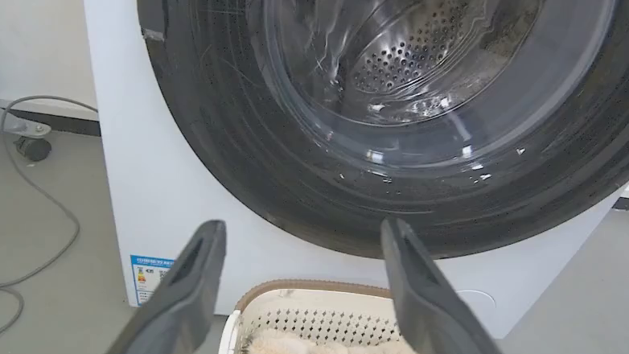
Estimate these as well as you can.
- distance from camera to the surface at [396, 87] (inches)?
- I'd say 18.6in.
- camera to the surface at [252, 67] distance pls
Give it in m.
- It's 0.384m away.
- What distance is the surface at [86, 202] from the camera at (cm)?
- Around 80.5cm.
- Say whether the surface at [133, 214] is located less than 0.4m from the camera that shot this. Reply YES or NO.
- NO
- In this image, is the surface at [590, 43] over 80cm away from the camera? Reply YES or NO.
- NO
